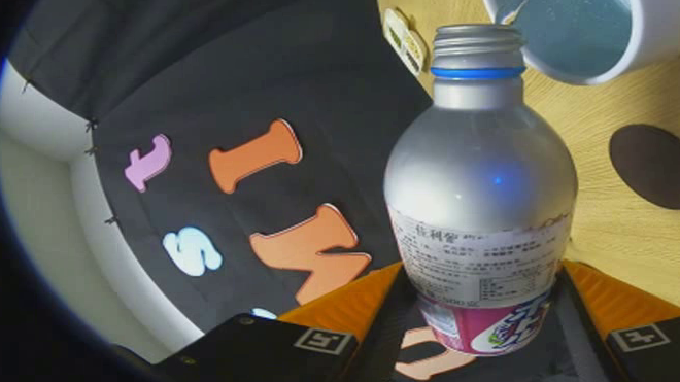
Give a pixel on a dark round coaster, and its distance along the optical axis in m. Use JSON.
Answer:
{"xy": [656, 167], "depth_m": 0.140}

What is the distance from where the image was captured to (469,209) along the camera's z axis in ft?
0.277

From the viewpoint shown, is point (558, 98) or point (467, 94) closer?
point (467, 94)

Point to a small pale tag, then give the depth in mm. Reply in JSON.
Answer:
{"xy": [404, 38], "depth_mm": 483}

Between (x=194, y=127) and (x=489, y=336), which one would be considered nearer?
(x=489, y=336)

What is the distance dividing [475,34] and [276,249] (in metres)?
0.780

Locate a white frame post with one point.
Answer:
(46, 127)

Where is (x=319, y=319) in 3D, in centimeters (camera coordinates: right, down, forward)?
(-1.0, 4.9, 10.9)

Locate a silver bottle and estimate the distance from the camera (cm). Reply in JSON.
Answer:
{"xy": [479, 178], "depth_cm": 8.2}

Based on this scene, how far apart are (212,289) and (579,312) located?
0.917 metres

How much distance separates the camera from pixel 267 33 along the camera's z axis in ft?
2.503

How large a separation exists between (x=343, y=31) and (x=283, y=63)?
16.8 cm

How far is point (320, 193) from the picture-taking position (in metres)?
0.772

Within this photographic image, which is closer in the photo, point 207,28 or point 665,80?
point 665,80

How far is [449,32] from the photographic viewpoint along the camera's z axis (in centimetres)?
8.0

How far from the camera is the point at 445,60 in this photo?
8.3 cm

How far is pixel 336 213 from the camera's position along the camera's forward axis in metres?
0.769

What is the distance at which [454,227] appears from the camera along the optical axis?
8.8cm

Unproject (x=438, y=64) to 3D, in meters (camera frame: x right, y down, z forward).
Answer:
(0.026, -0.041, 0.086)

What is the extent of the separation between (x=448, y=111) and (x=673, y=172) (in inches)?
6.57

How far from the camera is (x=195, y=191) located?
0.831 m
